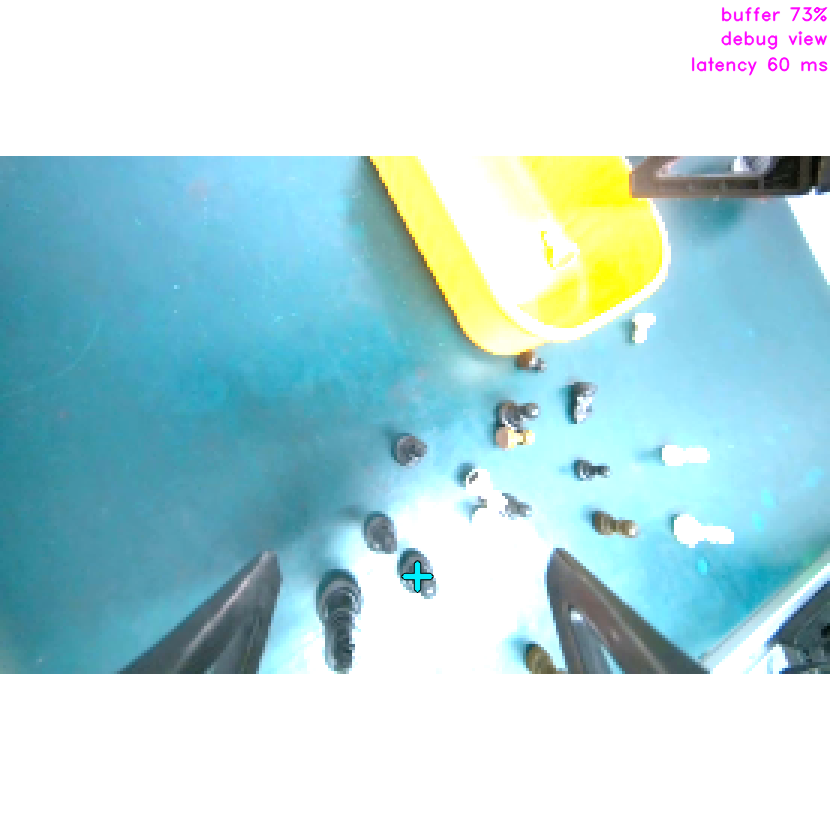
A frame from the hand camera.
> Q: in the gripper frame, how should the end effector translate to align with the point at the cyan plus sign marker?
right by 0.003 m; down by 0.064 m
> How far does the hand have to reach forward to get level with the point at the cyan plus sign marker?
0.043 m
